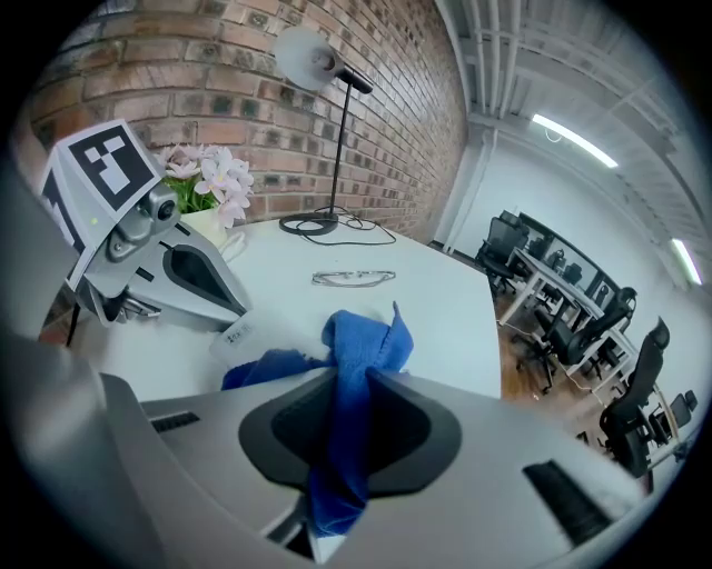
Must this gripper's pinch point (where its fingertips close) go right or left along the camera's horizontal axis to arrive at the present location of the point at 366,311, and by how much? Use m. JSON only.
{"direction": "right", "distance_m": 0.023}

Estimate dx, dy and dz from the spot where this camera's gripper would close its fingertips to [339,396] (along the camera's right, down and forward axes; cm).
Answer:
(-0.1, 1.4, -1.9)

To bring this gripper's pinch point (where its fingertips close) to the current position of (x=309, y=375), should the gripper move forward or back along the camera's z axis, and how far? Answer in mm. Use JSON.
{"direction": "back", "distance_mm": 22}

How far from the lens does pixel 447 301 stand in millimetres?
285

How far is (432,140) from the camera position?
3.487 ft

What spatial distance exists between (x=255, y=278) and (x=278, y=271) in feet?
0.13

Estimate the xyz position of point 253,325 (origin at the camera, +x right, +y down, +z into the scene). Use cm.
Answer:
(-8.6, 3.6, 12.9)

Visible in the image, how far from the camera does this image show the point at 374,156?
66.6cm

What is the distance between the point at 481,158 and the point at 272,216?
12.006 ft

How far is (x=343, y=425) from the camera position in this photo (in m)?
0.08

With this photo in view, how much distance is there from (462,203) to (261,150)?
3.51 m

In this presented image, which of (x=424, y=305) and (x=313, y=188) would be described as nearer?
(x=424, y=305)

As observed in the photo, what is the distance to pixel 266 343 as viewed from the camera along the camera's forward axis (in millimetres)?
118

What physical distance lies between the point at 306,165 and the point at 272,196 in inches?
5.90

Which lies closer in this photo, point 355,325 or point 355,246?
point 355,325

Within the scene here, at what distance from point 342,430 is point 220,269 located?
16.5 cm

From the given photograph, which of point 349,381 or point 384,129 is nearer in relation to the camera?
point 349,381

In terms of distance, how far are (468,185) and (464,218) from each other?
2.171 ft

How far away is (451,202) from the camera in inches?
113.85

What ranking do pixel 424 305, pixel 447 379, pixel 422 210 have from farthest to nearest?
1. pixel 422 210
2. pixel 424 305
3. pixel 447 379

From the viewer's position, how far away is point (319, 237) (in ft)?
1.33

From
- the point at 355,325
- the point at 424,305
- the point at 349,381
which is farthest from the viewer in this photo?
the point at 424,305

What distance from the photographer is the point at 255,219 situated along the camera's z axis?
414 millimetres

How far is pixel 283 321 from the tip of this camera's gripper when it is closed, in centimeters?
10.4

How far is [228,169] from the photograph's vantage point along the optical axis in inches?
7.97

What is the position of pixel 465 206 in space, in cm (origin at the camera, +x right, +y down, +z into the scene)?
(212.2, -146.5, 268.6)

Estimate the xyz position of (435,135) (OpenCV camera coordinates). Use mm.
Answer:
(686, -1249, 1055)
